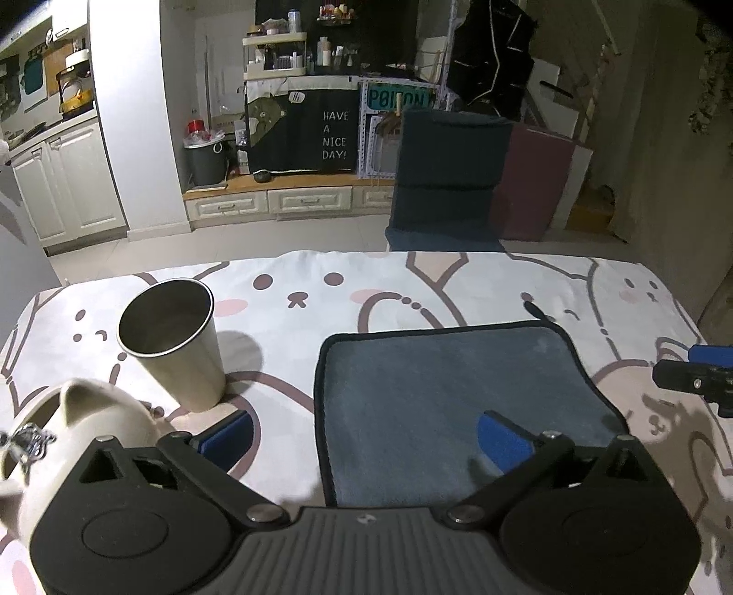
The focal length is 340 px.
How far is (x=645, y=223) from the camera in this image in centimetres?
198.7

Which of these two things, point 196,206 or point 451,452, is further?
point 196,206

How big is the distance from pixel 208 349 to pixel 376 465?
6.30 inches

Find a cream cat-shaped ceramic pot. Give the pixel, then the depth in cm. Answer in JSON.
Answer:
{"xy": [78, 435], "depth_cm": 16.0}

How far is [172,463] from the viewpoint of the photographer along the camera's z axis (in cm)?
7.7

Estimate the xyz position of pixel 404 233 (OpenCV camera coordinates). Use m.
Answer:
(0.131, -0.337, 1.103)

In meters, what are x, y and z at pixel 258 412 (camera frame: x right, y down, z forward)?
(-0.097, 0.071, 0.297)

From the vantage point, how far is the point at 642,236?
204.5 cm

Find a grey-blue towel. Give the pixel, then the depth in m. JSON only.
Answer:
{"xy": [458, 394], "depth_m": 0.312}

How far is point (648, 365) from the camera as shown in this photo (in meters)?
0.36

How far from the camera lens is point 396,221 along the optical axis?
1096mm

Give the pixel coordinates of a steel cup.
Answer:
(177, 341)

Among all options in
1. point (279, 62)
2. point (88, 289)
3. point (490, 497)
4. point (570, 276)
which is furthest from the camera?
point (279, 62)

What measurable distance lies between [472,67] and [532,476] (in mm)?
1920

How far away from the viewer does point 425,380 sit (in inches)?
12.65

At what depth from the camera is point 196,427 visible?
280 mm

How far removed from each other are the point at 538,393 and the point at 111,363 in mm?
469

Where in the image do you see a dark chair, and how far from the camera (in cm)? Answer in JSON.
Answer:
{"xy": [451, 183], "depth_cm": 101.7}

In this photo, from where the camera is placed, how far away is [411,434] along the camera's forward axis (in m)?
0.28

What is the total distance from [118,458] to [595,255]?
264.6cm

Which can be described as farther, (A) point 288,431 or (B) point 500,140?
(B) point 500,140
